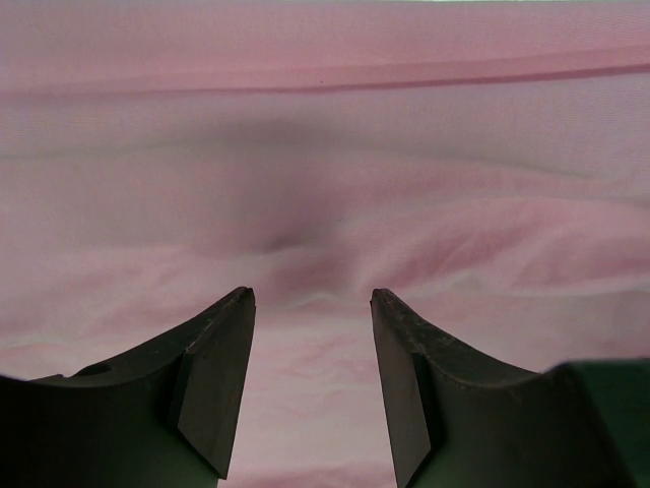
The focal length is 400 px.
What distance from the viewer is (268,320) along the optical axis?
0.19m

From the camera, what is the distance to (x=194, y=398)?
0.08 metres

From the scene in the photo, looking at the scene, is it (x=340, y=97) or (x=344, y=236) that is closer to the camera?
(x=340, y=97)

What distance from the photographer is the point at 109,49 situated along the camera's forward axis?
0.425ft

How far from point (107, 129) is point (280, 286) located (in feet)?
0.30

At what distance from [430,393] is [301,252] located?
4.44 inches

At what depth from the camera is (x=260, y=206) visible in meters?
0.16

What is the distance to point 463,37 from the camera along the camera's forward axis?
5.17 inches

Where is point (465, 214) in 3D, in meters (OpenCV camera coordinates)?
(0.058, -0.015, 0.166)

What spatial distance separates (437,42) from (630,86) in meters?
0.07

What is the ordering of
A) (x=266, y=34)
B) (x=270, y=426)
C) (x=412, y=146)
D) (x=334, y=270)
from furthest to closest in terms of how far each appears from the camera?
(x=270, y=426), (x=334, y=270), (x=412, y=146), (x=266, y=34)

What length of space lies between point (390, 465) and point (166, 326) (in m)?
0.17

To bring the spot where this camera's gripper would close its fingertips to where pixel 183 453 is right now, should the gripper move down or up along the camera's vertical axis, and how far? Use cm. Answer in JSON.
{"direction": "down", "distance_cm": 2.4}

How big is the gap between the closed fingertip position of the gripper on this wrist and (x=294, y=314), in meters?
0.04

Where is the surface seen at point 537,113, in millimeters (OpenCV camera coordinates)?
(77, -50, 145)

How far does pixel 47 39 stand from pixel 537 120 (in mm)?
171

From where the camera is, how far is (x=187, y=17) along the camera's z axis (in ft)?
0.41

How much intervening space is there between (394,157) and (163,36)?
0.294 feet

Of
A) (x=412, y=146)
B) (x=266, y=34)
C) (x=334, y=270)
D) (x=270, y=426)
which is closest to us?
(x=266, y=34)

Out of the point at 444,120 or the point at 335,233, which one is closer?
the point at 444,120

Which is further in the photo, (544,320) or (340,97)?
(544,320)

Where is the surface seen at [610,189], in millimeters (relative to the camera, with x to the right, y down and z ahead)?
(117, -25, 163)

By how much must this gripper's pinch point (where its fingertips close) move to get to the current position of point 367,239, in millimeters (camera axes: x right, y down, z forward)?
(23, -21, 22)

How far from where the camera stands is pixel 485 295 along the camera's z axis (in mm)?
190

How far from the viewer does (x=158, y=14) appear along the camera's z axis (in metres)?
0.13

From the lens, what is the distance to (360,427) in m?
0.24

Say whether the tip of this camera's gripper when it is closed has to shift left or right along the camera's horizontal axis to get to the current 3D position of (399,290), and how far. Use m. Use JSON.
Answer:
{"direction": "right", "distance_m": 0.039}
